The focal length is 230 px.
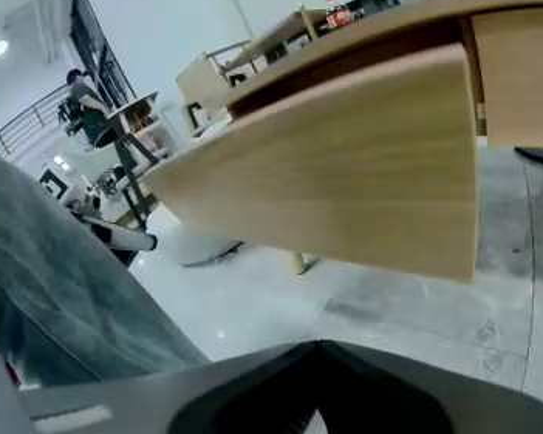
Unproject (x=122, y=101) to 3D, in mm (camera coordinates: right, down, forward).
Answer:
(-3099, -2333, 4331)

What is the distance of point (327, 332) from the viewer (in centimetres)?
42.9

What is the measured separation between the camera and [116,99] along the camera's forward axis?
4.525 m

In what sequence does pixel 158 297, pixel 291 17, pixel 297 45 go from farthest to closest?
pixel 297 45 → pixel 158 297 → pixel 291 17

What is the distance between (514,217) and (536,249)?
111 mm

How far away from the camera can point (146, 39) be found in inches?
81.37

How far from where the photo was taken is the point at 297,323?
486 millimetres

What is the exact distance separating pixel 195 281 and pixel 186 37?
1982mm

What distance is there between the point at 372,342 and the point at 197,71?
2.276 metres

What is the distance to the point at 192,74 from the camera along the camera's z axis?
76.10 inches

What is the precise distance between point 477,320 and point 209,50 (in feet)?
7.129

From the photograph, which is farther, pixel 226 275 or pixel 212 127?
pixel 212 127

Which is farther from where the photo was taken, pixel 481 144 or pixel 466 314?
pixel 481 144

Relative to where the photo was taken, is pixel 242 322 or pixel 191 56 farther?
pixel 191 56

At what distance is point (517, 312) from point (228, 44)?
2003mm

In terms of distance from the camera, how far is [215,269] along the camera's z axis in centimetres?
82.3

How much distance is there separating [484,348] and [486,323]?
45 mm

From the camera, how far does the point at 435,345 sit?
0.964 ft

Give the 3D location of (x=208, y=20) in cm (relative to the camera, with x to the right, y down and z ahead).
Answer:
(-51.8, -141.3, 145.0)

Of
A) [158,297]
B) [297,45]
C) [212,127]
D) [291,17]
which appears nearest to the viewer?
[291,17]

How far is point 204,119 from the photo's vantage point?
60.14 inches

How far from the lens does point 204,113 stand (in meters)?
1.524

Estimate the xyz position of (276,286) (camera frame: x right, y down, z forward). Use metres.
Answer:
(0.009, 0.185, 0.614)
